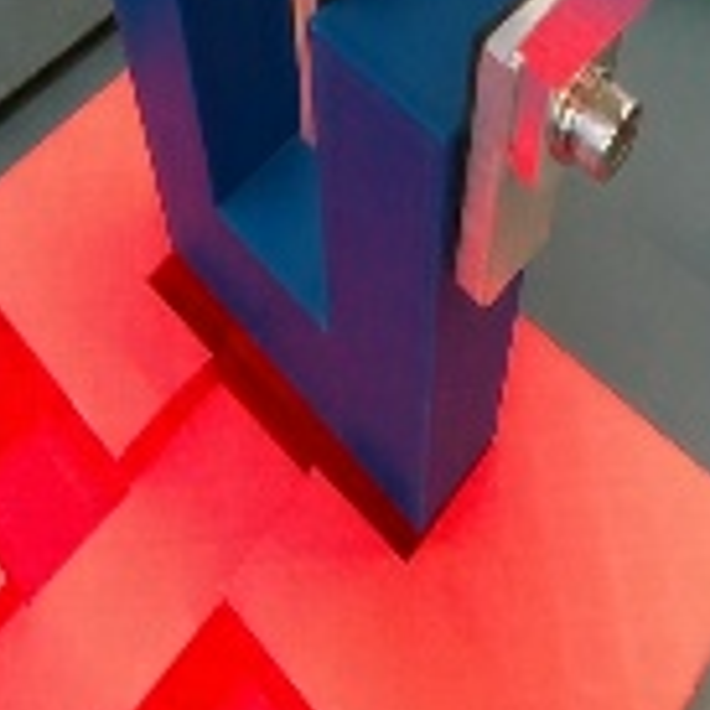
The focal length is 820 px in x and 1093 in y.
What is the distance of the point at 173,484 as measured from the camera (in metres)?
0.221

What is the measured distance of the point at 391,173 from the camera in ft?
0.462

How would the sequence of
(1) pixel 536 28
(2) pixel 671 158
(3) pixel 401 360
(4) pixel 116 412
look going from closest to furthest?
(1) pixel 536 28 → (3) pixel 401 360 → (4) pixel 116 412 → (2) pixel 671 158

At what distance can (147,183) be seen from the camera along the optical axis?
25.9 centimetres

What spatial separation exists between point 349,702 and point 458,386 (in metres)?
0.058

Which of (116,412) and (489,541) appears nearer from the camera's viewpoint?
(489,541)

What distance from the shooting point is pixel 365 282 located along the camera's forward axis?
0.547 feet

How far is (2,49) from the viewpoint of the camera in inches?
13.87

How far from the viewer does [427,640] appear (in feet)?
0.614

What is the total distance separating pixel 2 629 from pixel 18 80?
21.6 centimetres

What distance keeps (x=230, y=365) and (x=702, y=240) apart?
18.1 cm

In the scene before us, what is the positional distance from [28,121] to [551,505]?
270 mm

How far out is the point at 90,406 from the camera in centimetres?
22.2

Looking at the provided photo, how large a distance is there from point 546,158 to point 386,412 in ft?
0.251

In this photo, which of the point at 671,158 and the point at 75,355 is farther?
the point at 671,158

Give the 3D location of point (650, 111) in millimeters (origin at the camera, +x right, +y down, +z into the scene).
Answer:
(124, -77, 336)

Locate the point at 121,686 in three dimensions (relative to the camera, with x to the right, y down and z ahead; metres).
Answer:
(-0.056, 0.060, 0.197)

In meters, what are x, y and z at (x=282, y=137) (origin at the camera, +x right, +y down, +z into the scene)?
(-0.020, -0.044, 0.220)

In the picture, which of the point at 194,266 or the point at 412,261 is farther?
the point at 194,266

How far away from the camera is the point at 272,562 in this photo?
0.198 meters

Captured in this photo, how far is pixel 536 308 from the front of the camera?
0.294 metres

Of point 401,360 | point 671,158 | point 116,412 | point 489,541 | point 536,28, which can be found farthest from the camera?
point 671,158

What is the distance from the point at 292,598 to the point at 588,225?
176 millimetres
